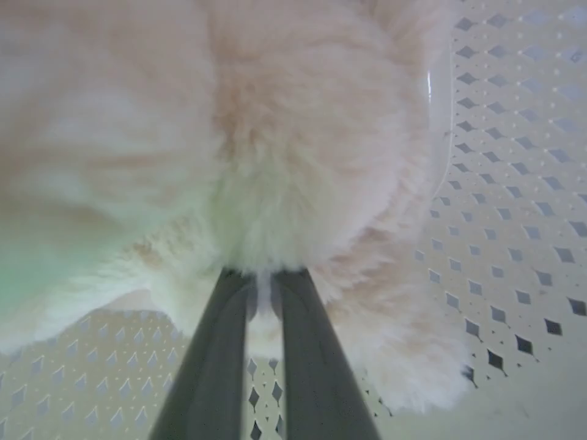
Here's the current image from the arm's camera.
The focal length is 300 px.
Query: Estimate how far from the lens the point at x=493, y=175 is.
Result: That's 16.5 centimetres.
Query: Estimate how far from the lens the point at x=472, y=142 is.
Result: That's 17.1 centimetres.
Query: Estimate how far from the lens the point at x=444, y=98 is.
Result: That's 17.6 centimetres.
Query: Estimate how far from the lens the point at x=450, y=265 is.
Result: That's 17.2 centimetres.
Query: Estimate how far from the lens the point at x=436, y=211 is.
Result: That's 18.8 centimetres.
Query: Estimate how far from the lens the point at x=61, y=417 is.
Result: That's 14.0 centimetres.
